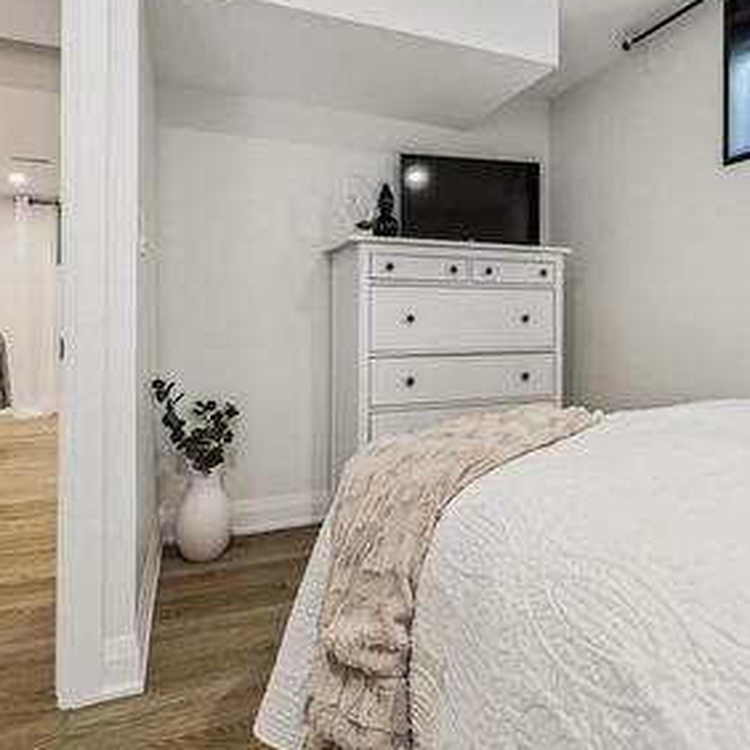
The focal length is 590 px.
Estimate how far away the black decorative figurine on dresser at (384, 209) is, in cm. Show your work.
Opposite edges: (385, 182), (383, 236)
Actual size ≈ 25.1 cm
Size in the image = sqrt((385 - 383)^2 + (236 - 182)^2) = 54 px
Depth = focal length * actual size / size in the image = 590 * 25.1 / 54 = 274.2 cm
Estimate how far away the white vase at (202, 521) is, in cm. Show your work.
Opposite edges: (202, 472), (202, 562)
Actual size ≈ 36.8 cm
Size in the image = 562 - 472 = 90 px
Depth = focal length * actual size / size in the image = 590 * 36.8 / 90 = 241.2 cm
